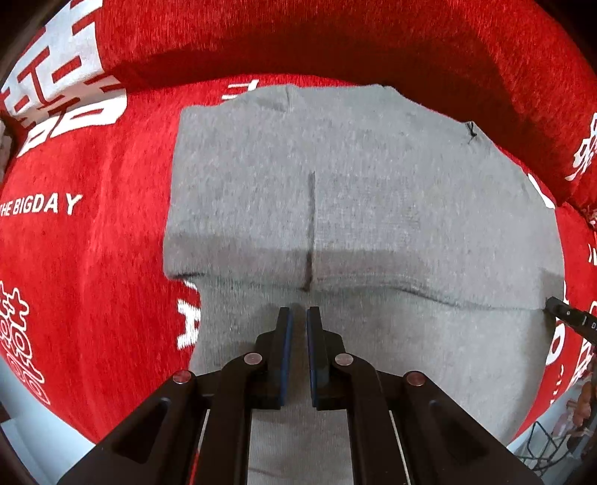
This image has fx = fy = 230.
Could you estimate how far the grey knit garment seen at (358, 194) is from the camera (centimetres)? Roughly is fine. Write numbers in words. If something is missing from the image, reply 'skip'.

Fifteen centimetres

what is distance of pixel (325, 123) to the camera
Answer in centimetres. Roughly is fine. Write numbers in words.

Seventeen centimetres

